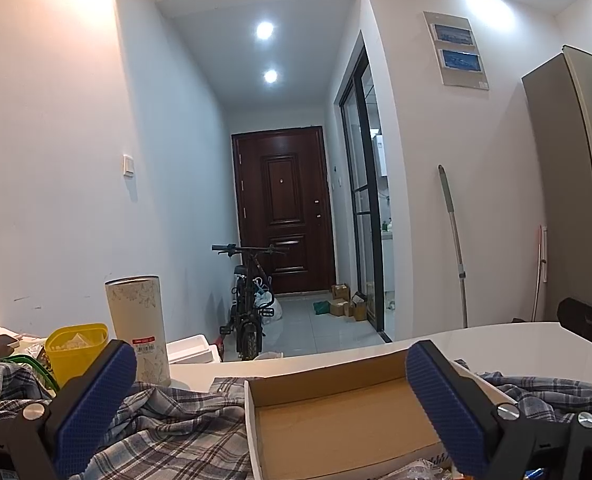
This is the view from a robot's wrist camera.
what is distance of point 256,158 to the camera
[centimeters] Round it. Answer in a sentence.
The depth of point 256,158 is 423 cm.
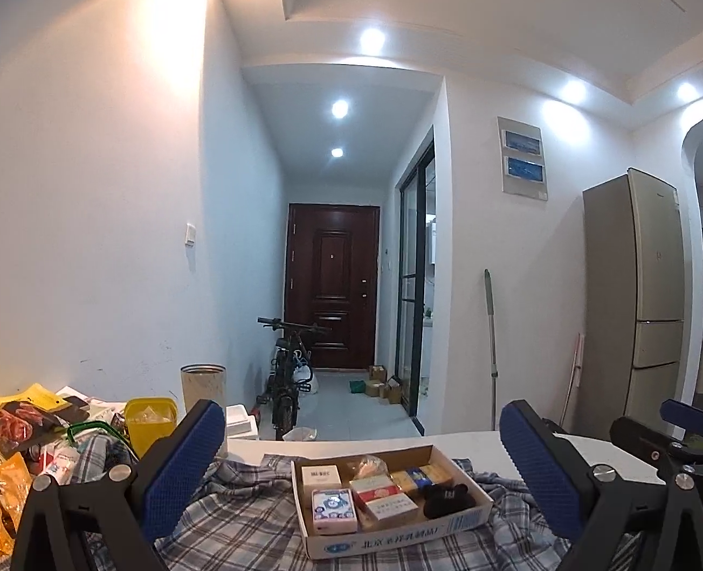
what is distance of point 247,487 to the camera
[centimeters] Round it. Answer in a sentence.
The depth of point 247,487 is 41 cm.
